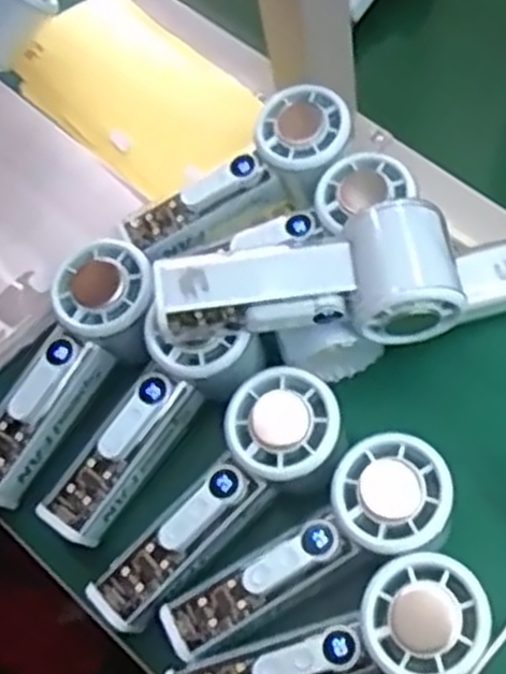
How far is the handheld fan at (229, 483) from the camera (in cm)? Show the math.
Edge pixels: (318, 378), (121, 633)
Real span ≈ 16.4 cm
Span in pixels = sqrt((318 - 121)^2 + (633 - 378)^2) = 322 px
Focal length ≈ 830 px
Distance from the camera = focal length * real span / span in pixels = 830 * 16.4 / 322 = 42.3 cm
